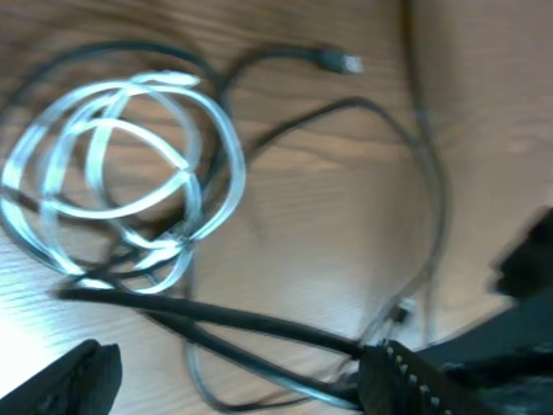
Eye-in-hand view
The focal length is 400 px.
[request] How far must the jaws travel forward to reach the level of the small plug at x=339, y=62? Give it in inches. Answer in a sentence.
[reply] To be level with the small plug at x=339, y=62, the gripper must still advance 9.5 in.
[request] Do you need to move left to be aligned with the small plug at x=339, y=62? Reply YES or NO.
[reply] NO
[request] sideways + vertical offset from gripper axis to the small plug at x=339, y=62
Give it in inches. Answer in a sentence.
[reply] The sideways and vertical offset from the gripper's axis to the small plug at x=339, y=62 is 2.8 in right and 1.9 in up.
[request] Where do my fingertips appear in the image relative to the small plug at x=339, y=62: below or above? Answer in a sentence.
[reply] The fingertips appear below the small plug at x=339, y=62 in the image.
